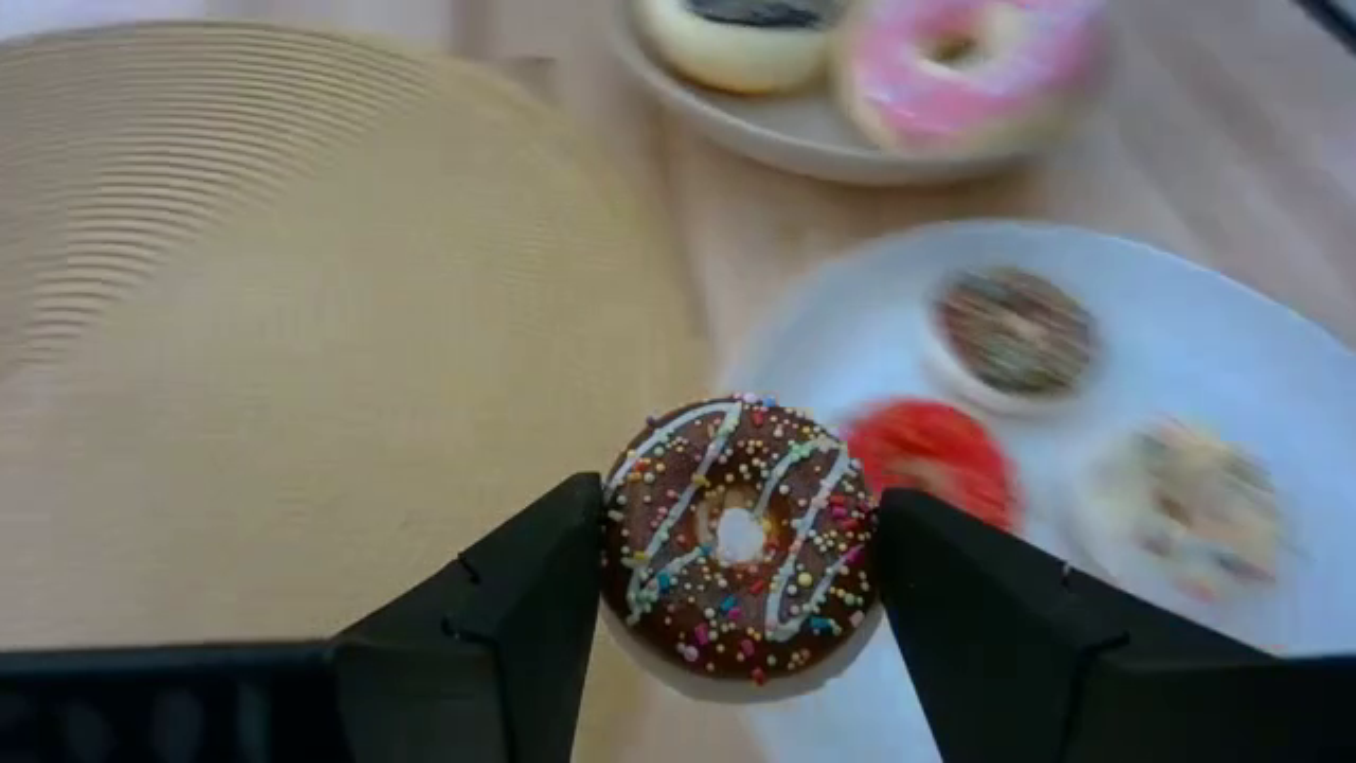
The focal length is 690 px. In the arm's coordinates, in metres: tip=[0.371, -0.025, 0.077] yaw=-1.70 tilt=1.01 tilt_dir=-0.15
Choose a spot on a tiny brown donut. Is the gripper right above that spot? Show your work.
Tiny brown donut: pixel (738, 537)
Where the gripper would land: (747, 507)
Error right in the image ≈ -0.002 m
Error up in the image ≈ -0.006 m
Image right, in the arm's axes = (cos(yaw), sin(yaw)) = (cos(-1.70), sin(-1.70)) = (-0.129, -0.992)
Image up, in the arm's axes = (-sin(yaw), cos(yaw)) = (0.992, -0.129)
Move = error right * image right + error up * image up = -0.002 * (-0.129, -0.992) + (-0.006) * (0.992, -0.129) = (-0.006, 0.003) m
Target = tip + move = (0.371, -0.025) + (-0.006, 0.003) = (0.365, -0.022) m
Length of the move = sqrt((-0.006)^2 + 0.003^2) = 0.007 m
Lined up (within 0.02 m)? 0.007 < 0.02, so yes
